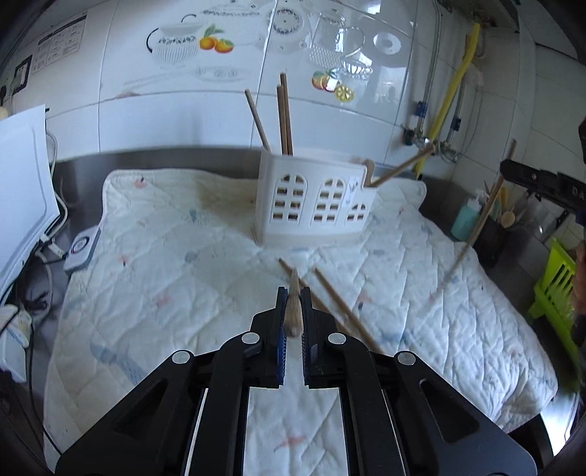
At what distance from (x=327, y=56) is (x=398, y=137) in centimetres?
27.1

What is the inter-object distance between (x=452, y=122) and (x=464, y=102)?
0.454 ft

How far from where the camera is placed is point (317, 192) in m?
0.314

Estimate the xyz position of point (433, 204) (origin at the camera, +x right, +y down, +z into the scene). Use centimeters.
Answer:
(45.0, -10.4, 63.4)

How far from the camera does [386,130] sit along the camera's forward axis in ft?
1.554

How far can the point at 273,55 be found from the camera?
1.044 ft

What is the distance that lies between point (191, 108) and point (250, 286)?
334mm

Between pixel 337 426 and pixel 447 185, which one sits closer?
pixel 337 426

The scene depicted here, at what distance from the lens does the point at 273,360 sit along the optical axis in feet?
0.232

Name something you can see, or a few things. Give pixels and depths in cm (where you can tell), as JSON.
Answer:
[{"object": "wooden chopstick", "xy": [294, 311]}, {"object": "dark utensil pot", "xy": [491, 238]}, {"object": "quilted mat", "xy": [176, 271], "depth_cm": 26.3}, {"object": "green rack", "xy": [553, 282]}, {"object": "white utensil holder", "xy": [315, 205], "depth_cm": 32.7}]

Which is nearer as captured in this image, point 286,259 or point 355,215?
point 286,259

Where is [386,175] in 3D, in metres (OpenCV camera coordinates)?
(0.150, -0.100, 0.340)

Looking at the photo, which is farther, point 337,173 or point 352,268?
point 352,268

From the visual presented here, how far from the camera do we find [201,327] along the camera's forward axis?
0.208m

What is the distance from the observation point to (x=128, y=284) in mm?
222

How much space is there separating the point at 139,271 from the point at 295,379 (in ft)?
0.765

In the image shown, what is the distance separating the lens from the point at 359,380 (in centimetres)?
5.6

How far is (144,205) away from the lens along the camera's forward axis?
359 mm
